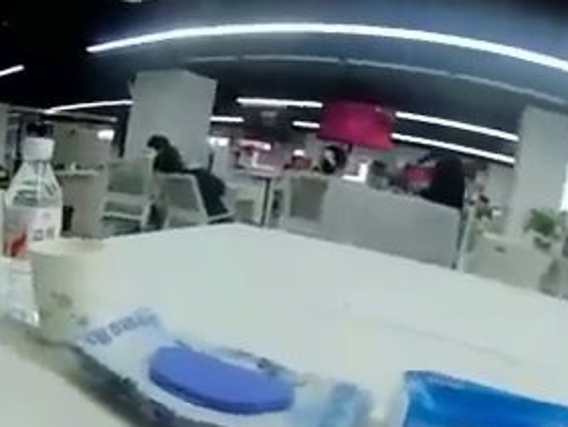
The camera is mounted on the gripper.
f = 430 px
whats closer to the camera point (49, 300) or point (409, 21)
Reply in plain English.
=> Between point (49, 300) and point (409, 21), the lens is nearest to point (49, 300).
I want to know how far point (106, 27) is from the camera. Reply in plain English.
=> Point (106, 27) lies at roughly 423.7 cm from the camera.
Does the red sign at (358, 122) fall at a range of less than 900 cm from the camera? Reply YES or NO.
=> YES
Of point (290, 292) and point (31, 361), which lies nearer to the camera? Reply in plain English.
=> In the depth comparison of point (290, 292) and point (31, 361), the closer one is point (31, 361).
